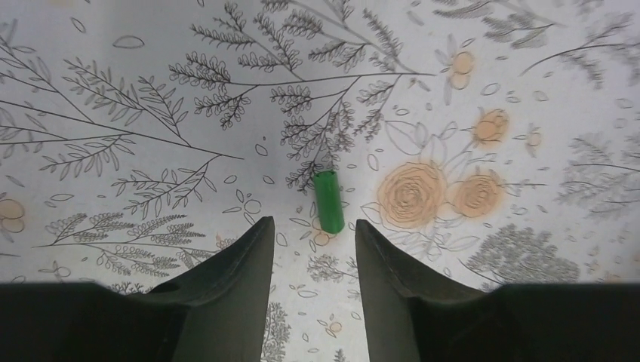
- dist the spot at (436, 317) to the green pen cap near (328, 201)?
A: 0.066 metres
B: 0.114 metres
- B
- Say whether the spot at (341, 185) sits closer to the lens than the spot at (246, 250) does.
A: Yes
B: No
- B
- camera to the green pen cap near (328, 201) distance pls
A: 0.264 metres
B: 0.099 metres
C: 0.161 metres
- C
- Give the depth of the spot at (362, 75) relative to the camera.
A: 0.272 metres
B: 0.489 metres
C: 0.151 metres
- C
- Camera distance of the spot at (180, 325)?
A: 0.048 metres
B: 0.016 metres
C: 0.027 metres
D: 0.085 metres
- A
